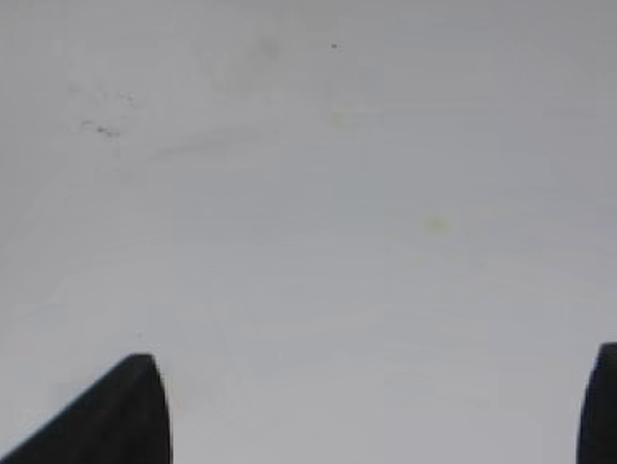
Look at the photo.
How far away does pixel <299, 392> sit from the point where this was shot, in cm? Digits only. 34
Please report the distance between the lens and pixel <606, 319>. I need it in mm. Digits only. 358
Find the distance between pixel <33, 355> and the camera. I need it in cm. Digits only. 36
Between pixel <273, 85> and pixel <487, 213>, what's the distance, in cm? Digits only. 15
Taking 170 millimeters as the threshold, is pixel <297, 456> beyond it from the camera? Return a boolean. true
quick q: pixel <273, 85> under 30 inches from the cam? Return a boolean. true
